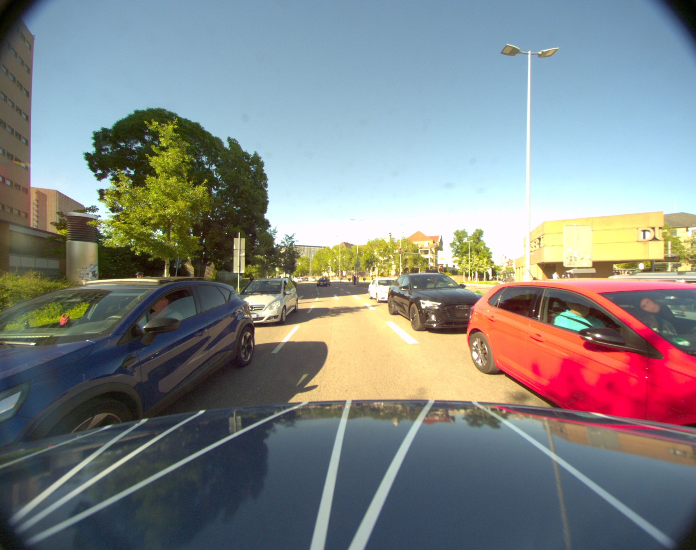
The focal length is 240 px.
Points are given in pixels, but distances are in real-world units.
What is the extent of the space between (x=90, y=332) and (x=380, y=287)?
12639mm

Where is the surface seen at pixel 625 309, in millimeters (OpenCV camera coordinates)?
(2440, 283, 2160)

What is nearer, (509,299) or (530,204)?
(509,299)

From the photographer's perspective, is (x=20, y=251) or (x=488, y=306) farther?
(x=20, y=251)

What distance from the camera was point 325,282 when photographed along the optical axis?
40.4 metres

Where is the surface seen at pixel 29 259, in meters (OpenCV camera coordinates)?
(-22.87, -1.29, 17.49)

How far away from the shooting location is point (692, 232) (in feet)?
241

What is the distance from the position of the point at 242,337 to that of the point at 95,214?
17.1 meters

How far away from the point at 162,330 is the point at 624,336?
4.57 metres

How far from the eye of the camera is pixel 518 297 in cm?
325

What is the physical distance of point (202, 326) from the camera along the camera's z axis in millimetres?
3317

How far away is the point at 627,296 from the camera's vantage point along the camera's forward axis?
2.67 metres

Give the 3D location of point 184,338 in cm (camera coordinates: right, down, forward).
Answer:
(-198, 72, 293)

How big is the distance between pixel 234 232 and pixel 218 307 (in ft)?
73.5

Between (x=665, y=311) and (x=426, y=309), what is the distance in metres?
4.41

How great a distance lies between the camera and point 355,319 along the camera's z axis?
9.57 metres

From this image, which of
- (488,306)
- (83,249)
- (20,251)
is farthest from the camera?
(20,251)

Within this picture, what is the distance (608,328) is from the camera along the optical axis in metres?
2.03

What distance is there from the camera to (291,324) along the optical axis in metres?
9.01

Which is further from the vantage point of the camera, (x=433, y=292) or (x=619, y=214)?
(x=619, y=214)

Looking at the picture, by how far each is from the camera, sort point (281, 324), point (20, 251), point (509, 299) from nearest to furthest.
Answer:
point (509, 299), point (281, 324), point (20, 251)

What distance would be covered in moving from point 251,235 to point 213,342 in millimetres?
30381

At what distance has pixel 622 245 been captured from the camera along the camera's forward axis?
25052mm
